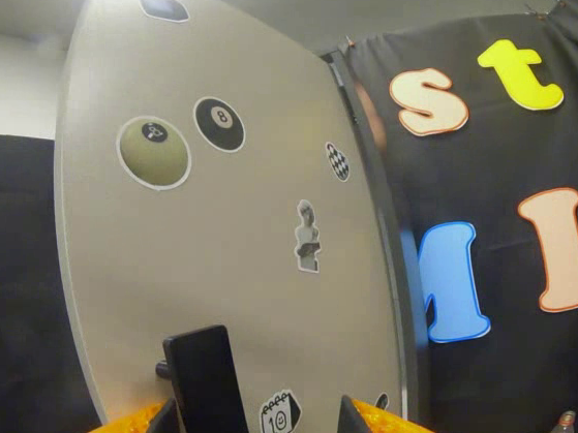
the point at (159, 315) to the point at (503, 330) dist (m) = 0.69
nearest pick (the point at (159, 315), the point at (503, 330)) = point at (159, 315)
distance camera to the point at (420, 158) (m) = 0.71
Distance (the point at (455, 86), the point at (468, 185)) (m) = 0.28
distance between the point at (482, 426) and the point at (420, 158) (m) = 0.70
